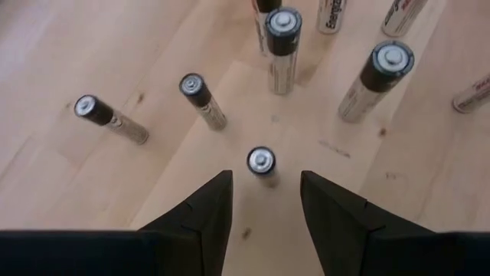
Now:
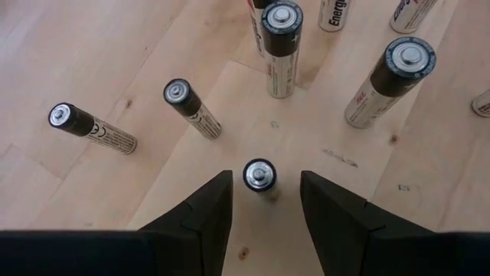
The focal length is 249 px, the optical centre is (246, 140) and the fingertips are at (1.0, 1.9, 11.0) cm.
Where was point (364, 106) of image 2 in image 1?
[355, 102]
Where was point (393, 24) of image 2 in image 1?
[384, 28]
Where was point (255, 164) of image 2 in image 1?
[257, 150]
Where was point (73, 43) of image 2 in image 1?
[89, 40]
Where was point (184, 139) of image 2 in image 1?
[193, 129]
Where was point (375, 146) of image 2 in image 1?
[366, 138]
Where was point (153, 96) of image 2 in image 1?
[163, 91]
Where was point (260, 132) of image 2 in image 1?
[262, 125]
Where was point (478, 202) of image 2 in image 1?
[455, 189]
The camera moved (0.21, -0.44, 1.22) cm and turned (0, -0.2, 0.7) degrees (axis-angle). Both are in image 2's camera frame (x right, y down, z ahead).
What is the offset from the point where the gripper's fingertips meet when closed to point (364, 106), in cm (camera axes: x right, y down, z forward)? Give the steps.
In image 1: (355, 102)
Lens distortion: small
With the camera's turn undone = (355, 102) rotated by (0, 0.2, -0.7) degrees = (356, 101)
Parallax in x = 356 - 364 = -8 px, too small to triangulate
Depth ≈ 9.8 cm
Right of the camera = (x - centre x) · depth / focal length = (364 - 246) · 9.8 / 249 = 4.6 cm
Down from the camera = (y - centre y) · depth / focal length = (106 - 140) · 9.8 / 249 = -1.3 cm
Offset = (right, down, depth) - fingertips = (4.6, -1.3, 9.8) - (1.0, 1.9, 11.0) = (3.6, -3.2, -1.2) cm
Between the fingers? no
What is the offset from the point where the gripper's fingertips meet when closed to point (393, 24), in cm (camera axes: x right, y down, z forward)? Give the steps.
In image 1: (384, 28)
Lens distortion: small
With the camera's turn undone = (384, 28) rotated by (0, 0.2, -0.7) degrees = (384, 26)
Parallax in x = 384 - 393 = -9 px, too small to triangulate
Depth ≈ 12.9 cm
Right of the camera = (x - centre x) · depth / focal length = (393 - 246) · 12.9 / 249 = 7.6 cm
Down from the camera = (y - centre y) · depth / focal length = (24 - 140) · 12.9 / 249 = -6.0 cm
Offset = (right, down, depth) - fingertips = (7.6, -6.0, 12.9) - (1.0, 1.9, 11.0) = (6.6, -7.9, 1.9) cm
Between the fingers? no
